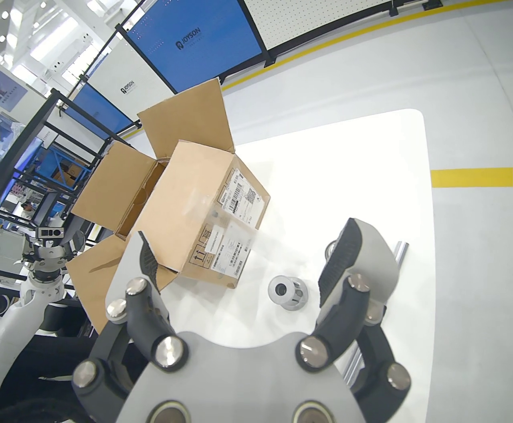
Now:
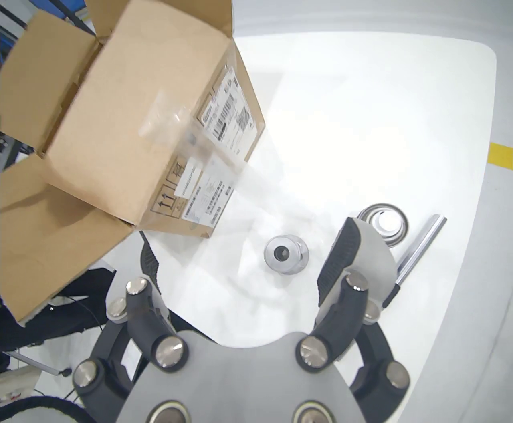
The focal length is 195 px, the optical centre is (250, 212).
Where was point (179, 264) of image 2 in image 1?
[211, 314]
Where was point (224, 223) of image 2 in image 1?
[245, 274]
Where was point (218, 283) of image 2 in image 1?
[241, 326]
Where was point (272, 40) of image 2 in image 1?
[266, 140]
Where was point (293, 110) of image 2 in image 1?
[285, 184]
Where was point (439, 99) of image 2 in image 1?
[385, 158]
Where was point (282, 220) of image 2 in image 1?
[286, 266]
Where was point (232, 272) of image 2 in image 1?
[252, 315]
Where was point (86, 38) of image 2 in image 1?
[150, 160]
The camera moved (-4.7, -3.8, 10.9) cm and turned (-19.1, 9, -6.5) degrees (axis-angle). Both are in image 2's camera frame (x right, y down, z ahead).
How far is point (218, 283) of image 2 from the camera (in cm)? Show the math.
Match in image 1: (241, 326)
Lens distortion: small
With the camera's turn undone = (241, 326) rotated by (19.1, -9, 6.5) degrees = (204, 249)
Shift in y = 249 - 283 = -34 px
Pixels from centre = 249 - 212 = 37 px
Depth = (focal length × move down - pixels from centre × move ahead) / shift = (195 × (-3.8) - 37 × 10.9) / (-34) = (-741 - 403.3) / (-34) = -1144.3 / (-34) = 33.7 cm
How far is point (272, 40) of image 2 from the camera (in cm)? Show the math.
Match in image 1: (266, 140)
Lens distortion: too large to triangulate
Estimated depth ≈ 38.9 cm
